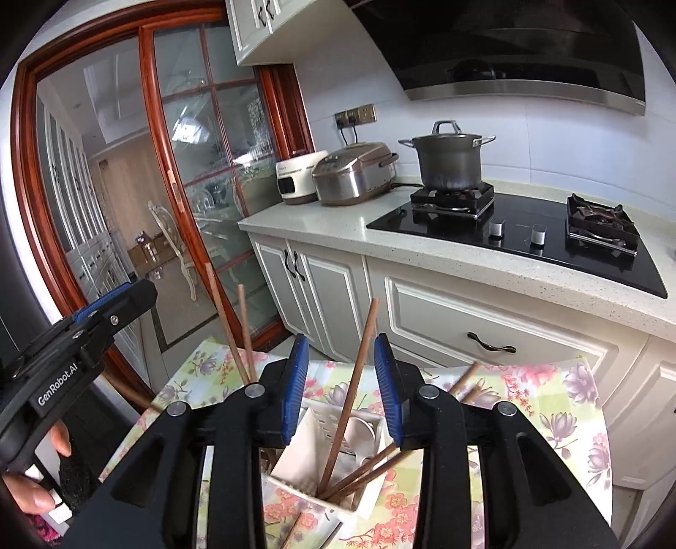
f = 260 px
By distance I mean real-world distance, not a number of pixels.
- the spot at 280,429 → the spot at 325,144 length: 5.0 feet
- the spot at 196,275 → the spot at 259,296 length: 4.5 feet
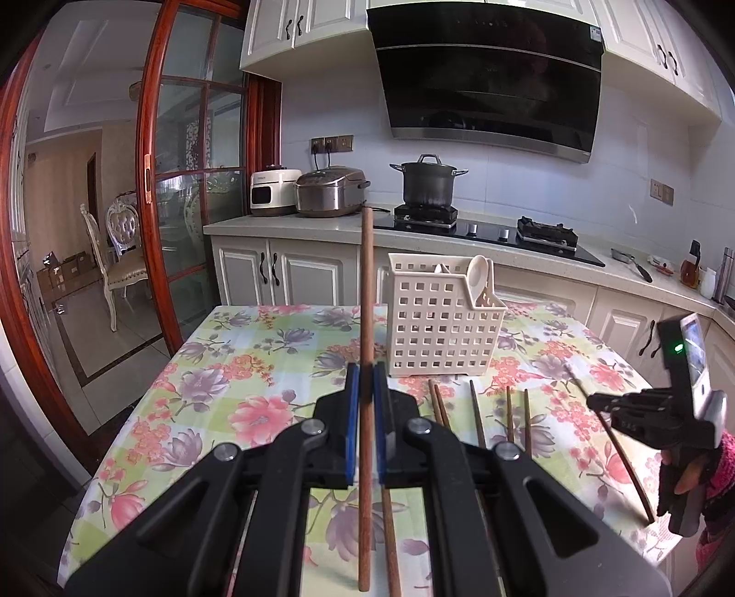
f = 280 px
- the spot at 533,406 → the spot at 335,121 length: 5.0 feet
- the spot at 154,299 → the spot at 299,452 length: 4.6 feet
